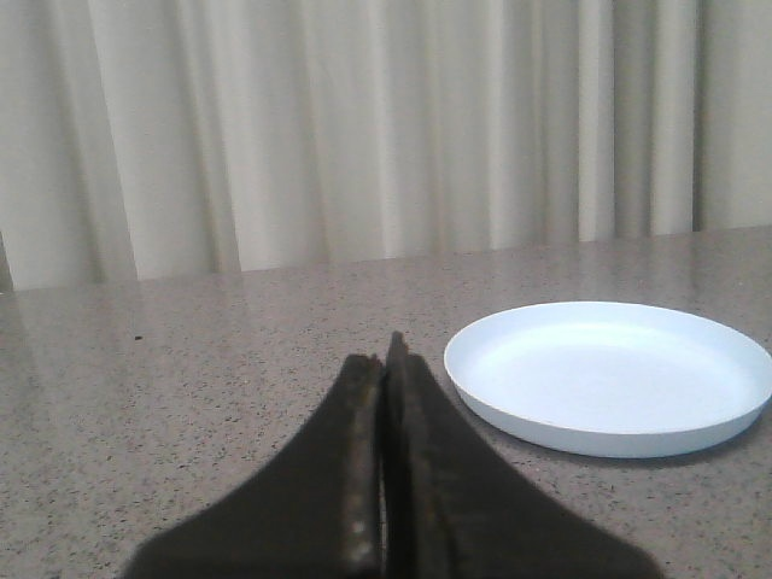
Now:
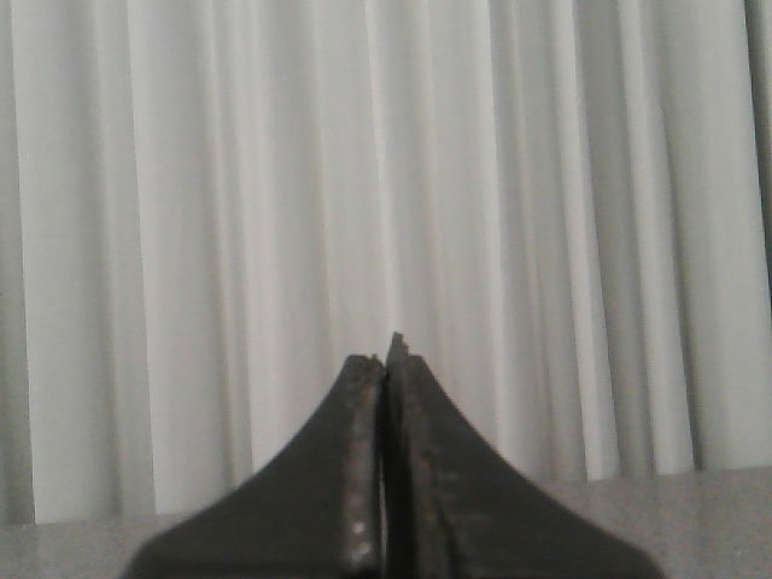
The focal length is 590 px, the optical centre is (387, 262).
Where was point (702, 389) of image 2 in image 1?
[712, 148]
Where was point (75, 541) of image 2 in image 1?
[54, 303]
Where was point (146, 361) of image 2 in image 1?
[106, 122]
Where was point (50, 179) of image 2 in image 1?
out of view
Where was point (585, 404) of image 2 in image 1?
[585, 166]
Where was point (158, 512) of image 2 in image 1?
[140, 278]
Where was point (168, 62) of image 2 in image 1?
out of view
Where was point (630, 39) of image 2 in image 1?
out of view
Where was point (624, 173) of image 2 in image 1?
out of view
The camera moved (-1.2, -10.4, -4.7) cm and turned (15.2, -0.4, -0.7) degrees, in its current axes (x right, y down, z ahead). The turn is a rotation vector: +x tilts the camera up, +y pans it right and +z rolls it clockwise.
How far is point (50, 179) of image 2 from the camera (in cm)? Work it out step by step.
Match in image 1: out of view, so can't triangulate
Depth by eye ≈ 75.6 cm
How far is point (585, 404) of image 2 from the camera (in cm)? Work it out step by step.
Match in image 1: (585, 166)
Lens distortion: small
With the camera's turn undone = (585, 166) rotated by (-15.2, 0.4, 0.7) degrees = (588, 326)
Parallax in y = 326 − 404 = -78 px
Pixels from centre = 326 − 262 = 64 px
Depth = (focal length × move down − pixels from centre × move ahead) ÷ parallax = (590 × (-10.4) − 64 × (-4.7)) ÷ (-78) = (-6136 − (-300.8)) ÷ (-78) = -5835.2 ÷ (-78) = 74.8 cm
